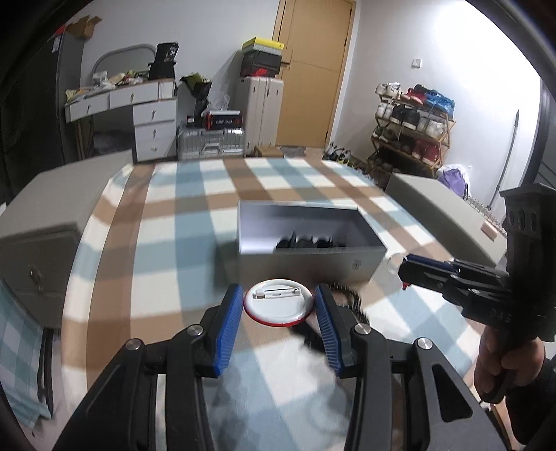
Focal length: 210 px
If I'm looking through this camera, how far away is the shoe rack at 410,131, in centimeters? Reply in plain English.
From the viewpoint of this photo, the shoe rack at 410,131 is 130.5 centimeters away.
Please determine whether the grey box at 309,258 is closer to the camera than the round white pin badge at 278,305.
no
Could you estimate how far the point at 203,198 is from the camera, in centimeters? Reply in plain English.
The distance between the lens and the point at 203,198 is 39.4 centimeters.
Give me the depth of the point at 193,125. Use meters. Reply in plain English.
The distance between the lens and the point at 193,125 is 1.282 meters.
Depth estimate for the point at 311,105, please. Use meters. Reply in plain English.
Looking through the camera, the point at 311,105 is about 2.057 meters away.
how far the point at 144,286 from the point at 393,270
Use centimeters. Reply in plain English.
The 3D distance between the point at 144,286 and the point at 393,270 comes to 36.2 centimeters.
